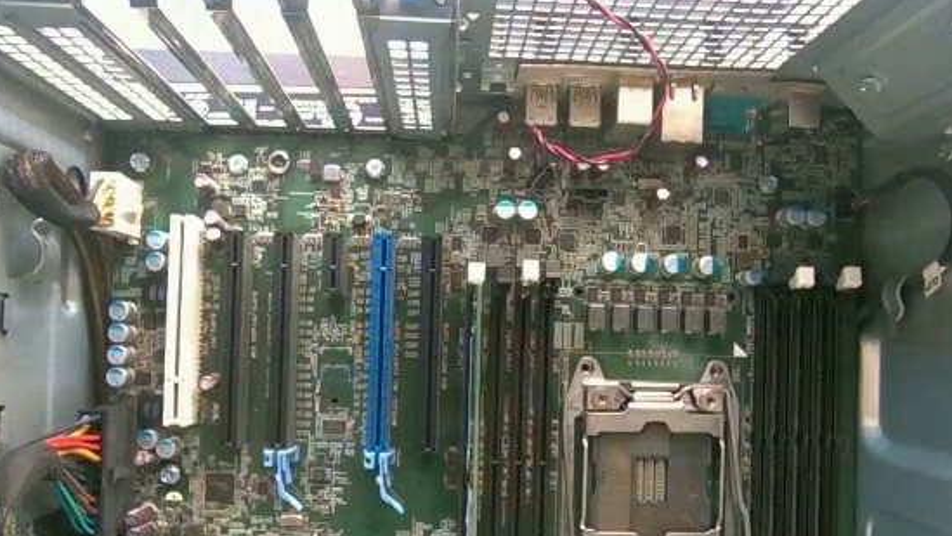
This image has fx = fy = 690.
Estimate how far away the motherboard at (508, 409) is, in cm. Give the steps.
Actual size ~ 30.8 cm
Edges: (140, 413), (853, 406)
Size in pixels = sqrt((853 - 140)**2 + (413 - 406)**2) = 713 px
Distance = focal length * actual size / size in pixels = 690 * 30.8 / 713 = 29.8 cm
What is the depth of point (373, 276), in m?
0.29
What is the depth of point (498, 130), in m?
0.30
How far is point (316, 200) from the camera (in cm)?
29.5
